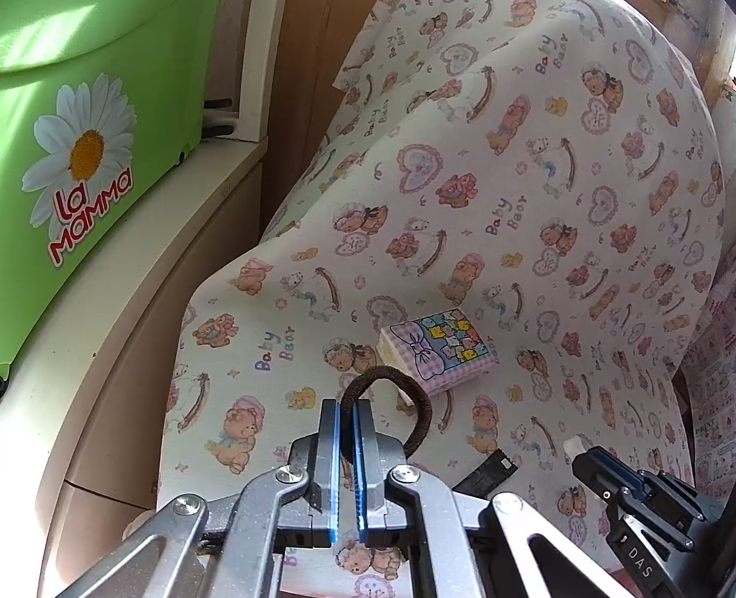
### camera distance: pixel 576,328 less than pixel 601,240?
No

### Pixel 368,477 is less than 1.2 inches from camera, true?
No

### How far do you reckon pixel 576,328 is from pixel 298,109 (inches)? Reply in plain English.
approx 20.4 inches

### depth of pixel 352,525
Measure in inches. Reply in plain English.
The camera is 6.1 inches from pixel 352,525.

### Tell me how far it is between pixel 601,240 and pixel 368,477. Measure in inches. Reply in plain English.
11.1 inches or so.

### In this picture, how far from the camera is pixel 197,307 (inches)? Reply in plain English.
The depth is 9.1 inches.

### how far away is pixel 298,109 from the camera in this shot
Measure in inches. Reply in plain English.
The camera is 19.2 inches from pixel 298,109.

